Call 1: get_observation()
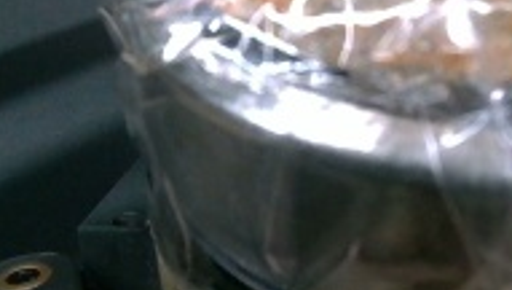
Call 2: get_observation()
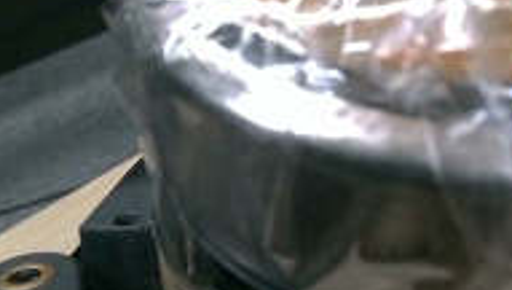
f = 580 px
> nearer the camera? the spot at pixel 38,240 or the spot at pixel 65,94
the spot at pixel 38,240
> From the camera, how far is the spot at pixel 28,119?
approx. 161.9 cm
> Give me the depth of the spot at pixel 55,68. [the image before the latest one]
approx. 22.2 cm
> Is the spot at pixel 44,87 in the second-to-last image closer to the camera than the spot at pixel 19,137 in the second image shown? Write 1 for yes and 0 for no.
1
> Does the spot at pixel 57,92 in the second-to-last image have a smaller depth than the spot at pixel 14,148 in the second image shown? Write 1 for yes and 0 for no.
1
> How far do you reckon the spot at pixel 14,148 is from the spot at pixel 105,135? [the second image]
approx. 21.4 cm
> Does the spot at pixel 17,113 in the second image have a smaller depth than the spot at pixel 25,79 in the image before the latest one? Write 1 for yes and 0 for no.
0
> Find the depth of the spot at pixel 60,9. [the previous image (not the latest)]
approx. 25.4 cm
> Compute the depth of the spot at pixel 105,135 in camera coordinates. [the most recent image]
approx. 152.8 cm
